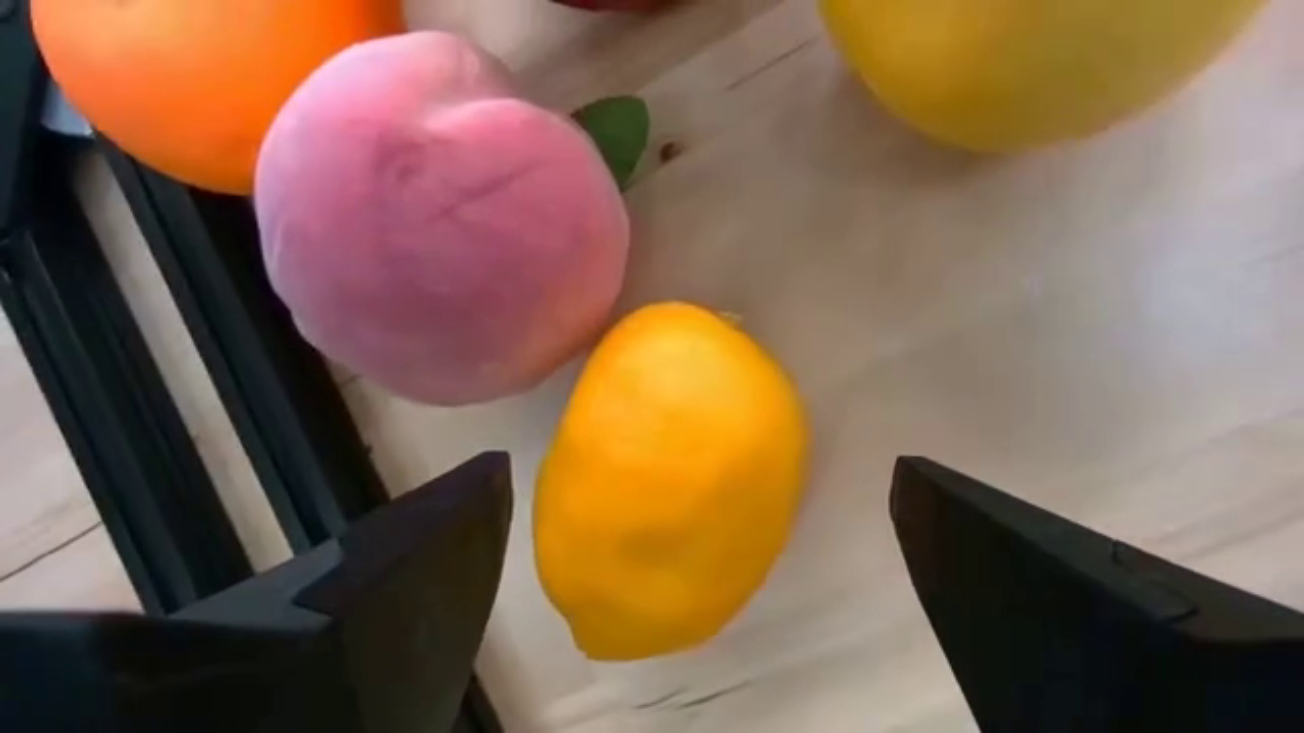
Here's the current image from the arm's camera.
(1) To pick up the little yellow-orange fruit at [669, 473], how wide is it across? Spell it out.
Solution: Fifty-five millimetres.
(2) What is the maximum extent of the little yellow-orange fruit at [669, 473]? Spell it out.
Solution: Seventy-nine millimetres.
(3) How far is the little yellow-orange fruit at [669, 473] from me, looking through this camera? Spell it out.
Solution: One hundred thirty millimetres.
